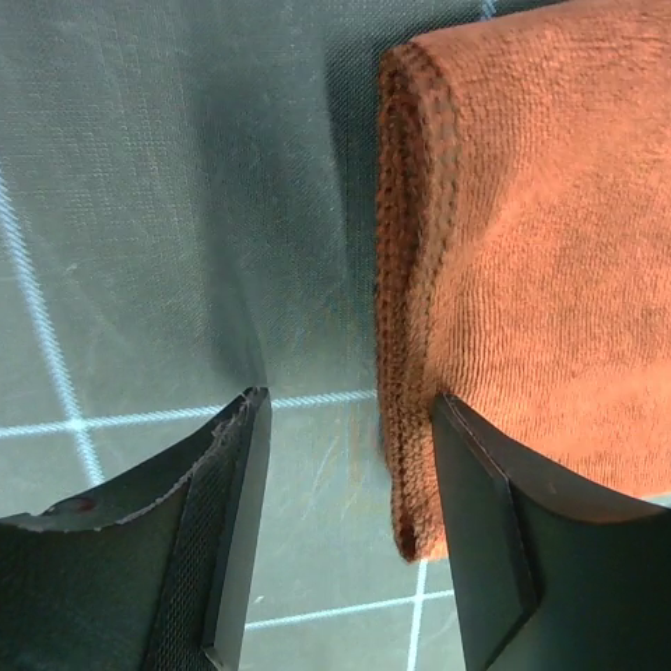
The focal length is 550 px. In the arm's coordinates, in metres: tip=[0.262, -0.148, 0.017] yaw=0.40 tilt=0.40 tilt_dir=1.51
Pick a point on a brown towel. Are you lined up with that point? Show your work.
Brown towel: pixel (593, 189)
Going straight down, the gripper lands at: (344, 383)
Gap right in the picture ≈ 0.052 m
Gap up in the picture ≈ 0.059 m
Picture right, in the arm's axes = (cos(yaw), sin(yaw)) = (cos(0.40), sin(0.40)) = (0.921, 0.389)
Picture up, in the arm's axes = (-sin(yaw), cos(yaw)) = (-0.389, 0.921)
Move = gap right * picture right + gap up * picture up = 0.052 * (0.921, 0.389) + 0.059 * (-0.389, 0.921) = (0.025, 0.075) m
Goal = tip + move = (0.262, -0.148) + (0.025, 0.075) = (0.287, -0.073) m
Length of the move = sqrt(0.025^2 + 0.075^2) = 0.079 m
Lined up (within 0.02 m)? 0.079 >= 0.02, so no
